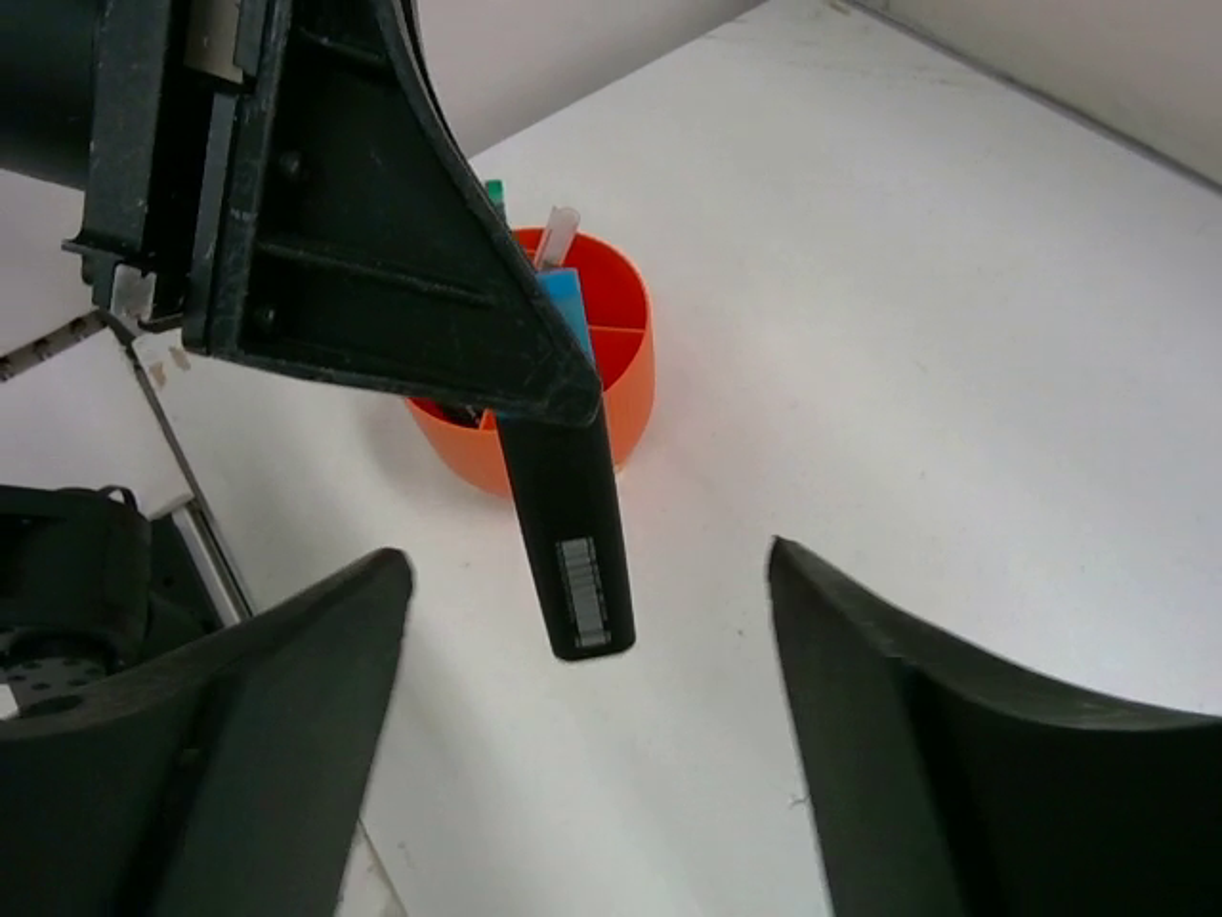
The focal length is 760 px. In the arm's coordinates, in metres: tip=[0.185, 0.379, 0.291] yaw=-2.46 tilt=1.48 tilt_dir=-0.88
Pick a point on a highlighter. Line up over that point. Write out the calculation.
Highlighter: at (581, 545)
Spot straight below the gripper: (662, 809)
Offset right in the image ≈ -0.007 m
Offset up in the image ≈ 0.024 m
Image right, in the arm's axes = (cos(yaw), sin(yaw)) = (cos(-2.46), sin(-2.46)) = (-0.777, -0.630)
Image up, in the arm's axes = (-sin(yaw), cos(yaw)) = (0.630, -0.777)
Move = offset right · image right + offset up · image up = -0.007 · (-0.777, -0.630) + 0.024 · (0.630, -0.777) = (0.021, -0.014) m
New position = tip + move = (0.185, 0.379) + (0.021, -0.014) = (0.206, 0.365) m
Length of the move = √(0.021² + (-0.014)²) = 0.025 m
Lined up to begin with (within 0.02 m)? 0.025 ≥ 0.02, so no
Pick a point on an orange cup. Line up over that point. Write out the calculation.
Orange cup: at (621, 392)
Spot straight below the gripper: (662, 809)
Offset right in the image ≈ -0.008 m
Offset up in the image ≈ 0.183 m
Image right, in the arm's axes = (cos(yaw), sin(yaw)) = (cos(-2.46), sin(-2.46)) = (-0.777, -0.630)
Image up, in the arm's axes = (-sin(yaw), cos(yaw)) = (0.630, -0.777)
Move = offset right · image right + offset up · image up = -0.008 · (-0.777, -0.630) + 0.183 · (0.630, -0.777) = (0.122, -0.137) m
New position = tip + move = (0.185, 0.379) + (0.122, -0.137) = (0.307, 0.242) m
Length of the move = √(0.122² + (-0.137)²) = 0.183 m
Lined up to begin with (within 0.02 m)? 0.183 ≥ 0.02, so no
